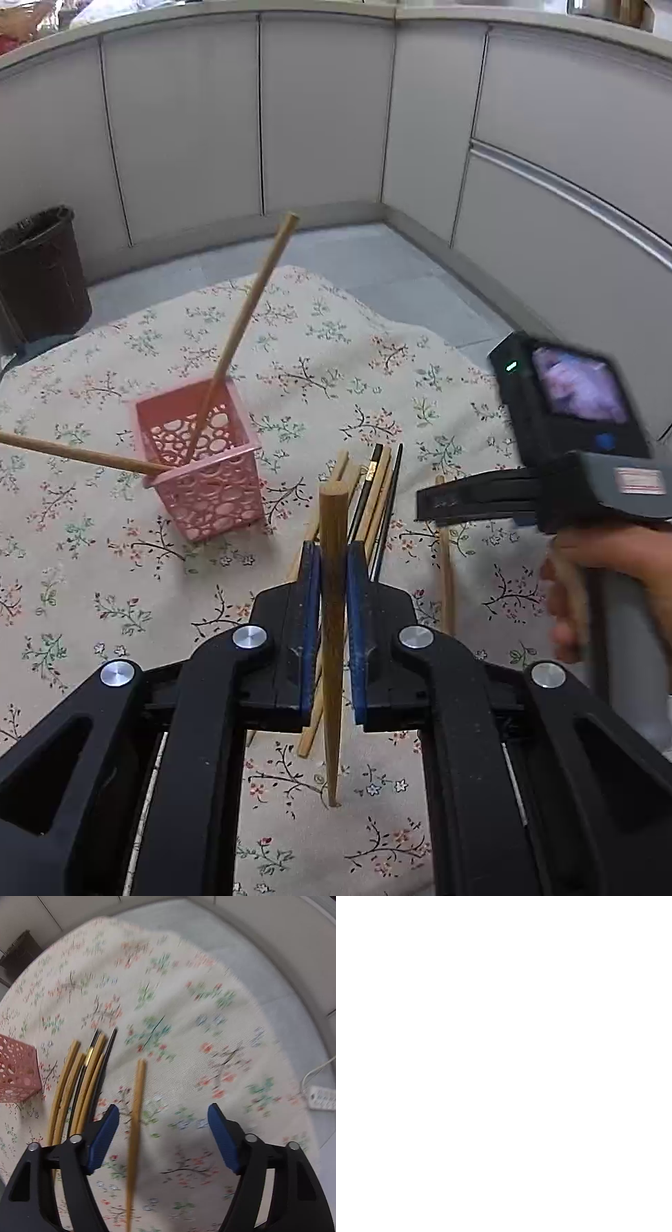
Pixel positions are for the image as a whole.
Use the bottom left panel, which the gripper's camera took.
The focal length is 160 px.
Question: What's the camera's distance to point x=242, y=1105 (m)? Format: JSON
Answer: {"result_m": 0.137}

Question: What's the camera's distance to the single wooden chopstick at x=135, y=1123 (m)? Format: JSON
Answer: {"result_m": 0.144}

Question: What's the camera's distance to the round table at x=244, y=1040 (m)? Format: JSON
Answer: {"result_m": 0.148}

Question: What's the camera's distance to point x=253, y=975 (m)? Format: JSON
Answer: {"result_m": 0.458}

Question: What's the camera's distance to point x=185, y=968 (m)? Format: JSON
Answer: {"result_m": 0.172}

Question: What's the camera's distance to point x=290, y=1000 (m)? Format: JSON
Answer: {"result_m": 0.425}

